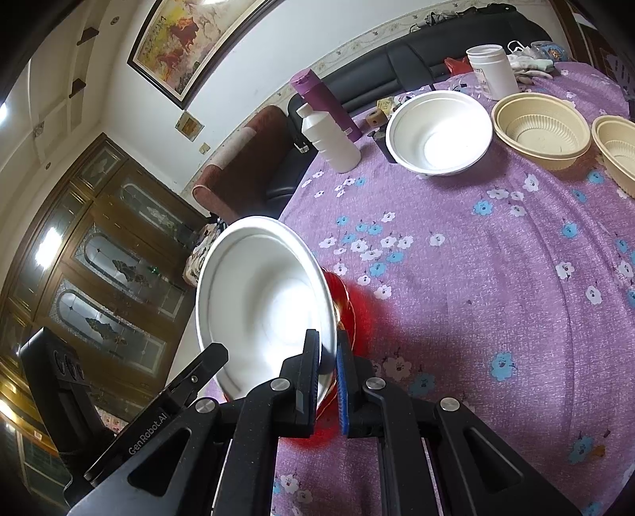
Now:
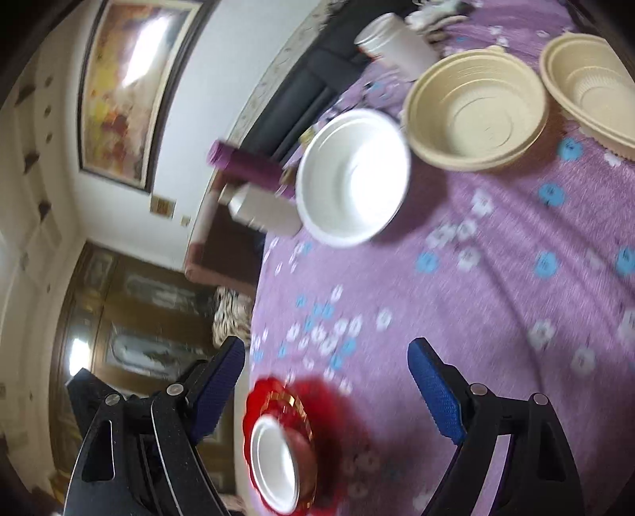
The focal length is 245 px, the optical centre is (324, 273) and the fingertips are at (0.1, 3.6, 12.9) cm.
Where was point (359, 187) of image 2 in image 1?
[433, 149]
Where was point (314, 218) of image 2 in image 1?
[394, 150]
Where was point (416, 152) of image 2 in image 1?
[497, 133]
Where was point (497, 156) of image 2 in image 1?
[552, 154]
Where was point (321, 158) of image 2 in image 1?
[411, 115]
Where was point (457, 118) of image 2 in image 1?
[525, 133]
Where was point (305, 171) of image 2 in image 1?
[397, 116]
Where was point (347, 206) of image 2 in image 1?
[420, 156]
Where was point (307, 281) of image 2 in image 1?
[354, 205]
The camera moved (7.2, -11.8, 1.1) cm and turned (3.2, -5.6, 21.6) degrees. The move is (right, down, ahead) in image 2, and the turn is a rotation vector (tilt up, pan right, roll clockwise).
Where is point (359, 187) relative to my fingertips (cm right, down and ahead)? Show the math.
In image 1: (433, 149)
Lens distortion: too large to triangulate
Estimated depth ≈ 28.1 cm
Right of the camera ≈ 4.3 cm
Down from the camera ≈ -10.3 cm
Offset = (right, down, depth) - fingertips = (4.3, -10.3, 28.1) - (0.1, 3.6, 12.9) = (4.2, -13.9, 15.2) cm
Between the fingers? no
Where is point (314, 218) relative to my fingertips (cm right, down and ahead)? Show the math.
In image 1: (394, 150)
Lens distortion: too large to triangulate
Estimated depth ≈ 28.3 cm
Right of the camera = (x - centre x) × depth / focal length = (314 - 324) × 28.3 / 245 = -1.2 cm
Down from the camera = (y - centre y) × depth / focal length = (218 - 273) × 28.3 / 245 = -6.4 cm
Offset = (right, down, depth) - fingertips = (-1.2, -6.4, 28.3) - (0.1, 3.6, 12.9) = (-1.3, -10.0, 15.4) cm
Between the fingers? no
